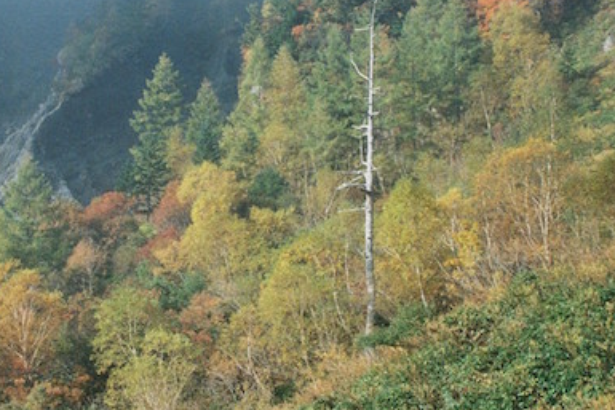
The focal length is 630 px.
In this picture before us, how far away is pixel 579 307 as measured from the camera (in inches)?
547

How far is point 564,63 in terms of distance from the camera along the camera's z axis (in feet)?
142

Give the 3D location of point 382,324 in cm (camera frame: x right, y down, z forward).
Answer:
(229, 385, 2238)

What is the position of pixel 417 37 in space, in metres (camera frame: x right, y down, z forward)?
(7.99, -12.65, 48.43)

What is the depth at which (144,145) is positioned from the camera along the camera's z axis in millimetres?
55964

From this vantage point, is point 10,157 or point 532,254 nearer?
point 532,254

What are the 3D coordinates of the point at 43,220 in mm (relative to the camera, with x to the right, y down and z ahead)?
(-20448, 1368, 46670)

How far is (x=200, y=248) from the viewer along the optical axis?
3421cm

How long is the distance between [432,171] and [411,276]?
15672 millimetres

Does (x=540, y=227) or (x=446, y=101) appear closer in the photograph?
(x=540, y=227)

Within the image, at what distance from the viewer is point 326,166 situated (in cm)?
4151

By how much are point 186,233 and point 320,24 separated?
2895cm

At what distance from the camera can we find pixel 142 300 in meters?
28.7

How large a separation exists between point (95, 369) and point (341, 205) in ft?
52.0

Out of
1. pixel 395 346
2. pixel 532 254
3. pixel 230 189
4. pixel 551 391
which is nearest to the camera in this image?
pixel 551 391

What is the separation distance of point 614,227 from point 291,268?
10.4m

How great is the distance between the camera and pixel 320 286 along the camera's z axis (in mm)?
24259

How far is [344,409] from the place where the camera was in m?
13.5

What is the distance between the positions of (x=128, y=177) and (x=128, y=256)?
14.5m

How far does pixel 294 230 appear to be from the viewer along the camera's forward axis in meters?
35.6

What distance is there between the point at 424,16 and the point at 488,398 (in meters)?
43.7

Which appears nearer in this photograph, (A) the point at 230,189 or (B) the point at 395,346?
(B) the point at 395,346

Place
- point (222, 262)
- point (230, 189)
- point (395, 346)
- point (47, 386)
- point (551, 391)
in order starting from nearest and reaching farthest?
point (551, 391)
point (395, 346)
point (47, 386)
point (222, 262)
point (230, 189)
